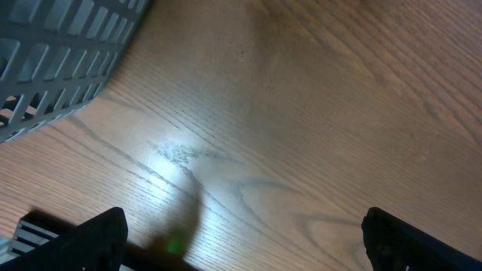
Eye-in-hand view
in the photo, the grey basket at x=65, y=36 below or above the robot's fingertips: above
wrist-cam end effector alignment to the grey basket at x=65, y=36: left 0.116 metres and up 0.061 metres
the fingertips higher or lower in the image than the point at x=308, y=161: lower
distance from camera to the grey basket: 0.159 metres
